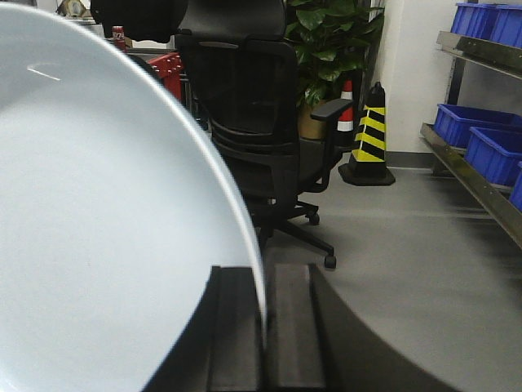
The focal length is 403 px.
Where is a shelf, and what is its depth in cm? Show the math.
Pixel: (477, 192)
Edges: (467, 191), (482, 177)
Apparent size = √((482 - 467)² + (191 - 177)²) = 21 px
True size ≈ 9.4 cm
Distance from the camera = focal length · true size / apparent size = 403 · 9.4 / 21 = 180.4 cm
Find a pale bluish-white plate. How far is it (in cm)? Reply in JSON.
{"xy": [98, 221], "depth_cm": 16.6}
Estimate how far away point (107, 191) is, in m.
0.163
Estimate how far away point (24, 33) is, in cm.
13.3
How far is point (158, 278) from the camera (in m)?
0.162
